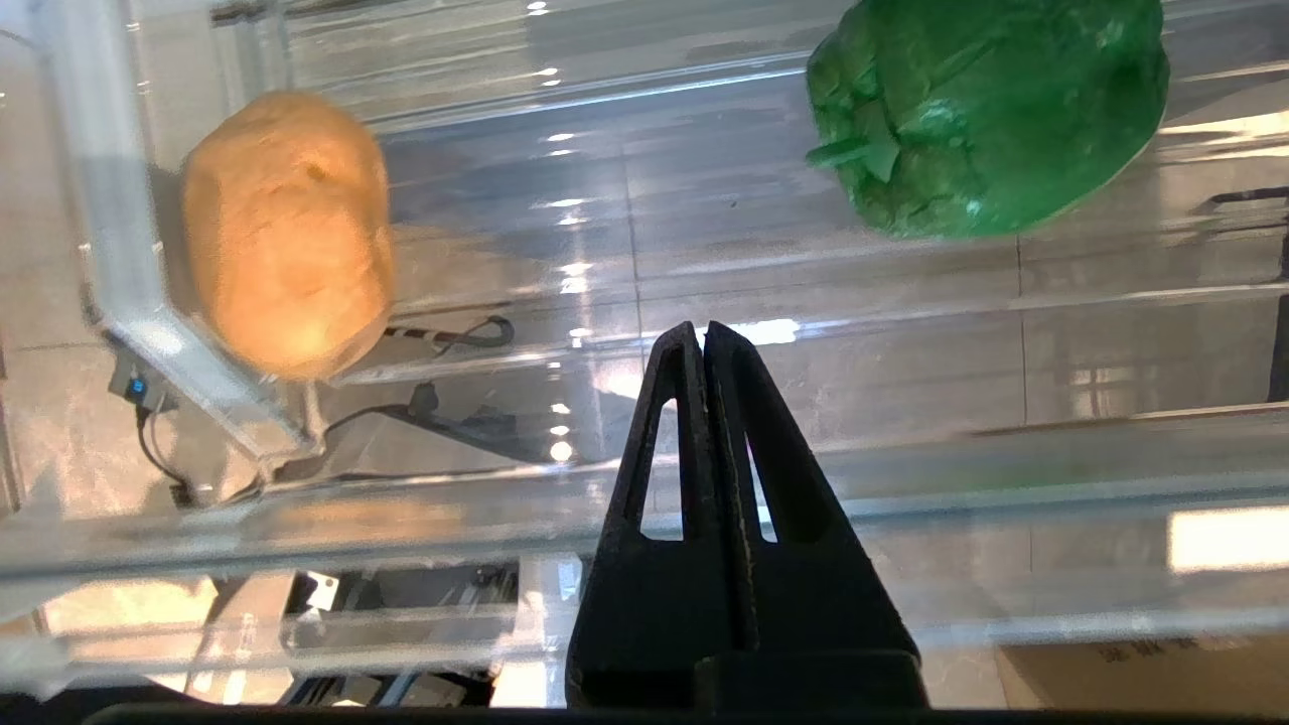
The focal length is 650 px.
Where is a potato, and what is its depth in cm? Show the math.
Position in the image: (287, 232)
Opposite edges: (275, 91), (302, 381)
Size in pixels = √((302 − 275)² + (381 − 91)²) = 291 px
True size ≈ 9.1 cm
Distance from the camera = focal length × true size / size in pixels = 650 × 9.1 / 291 = 20.3 cm
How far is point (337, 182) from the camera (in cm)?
20.5
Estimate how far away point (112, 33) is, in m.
0.212
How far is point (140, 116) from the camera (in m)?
0.212
